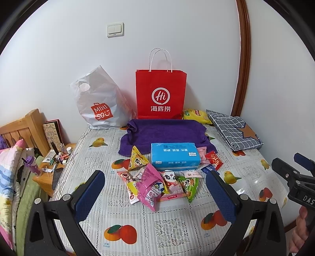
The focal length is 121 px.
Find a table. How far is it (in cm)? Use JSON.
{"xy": [177, 236], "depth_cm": 21.3}
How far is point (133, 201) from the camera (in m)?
0.28
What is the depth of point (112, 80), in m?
0.47
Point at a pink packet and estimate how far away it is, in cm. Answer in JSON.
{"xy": [148, 189], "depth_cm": 26.9}
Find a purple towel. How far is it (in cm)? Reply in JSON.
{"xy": [165, 134], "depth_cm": 55.6}
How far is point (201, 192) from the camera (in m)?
0.31
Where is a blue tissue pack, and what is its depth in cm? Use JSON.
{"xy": [175, 155], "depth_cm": 36.5}
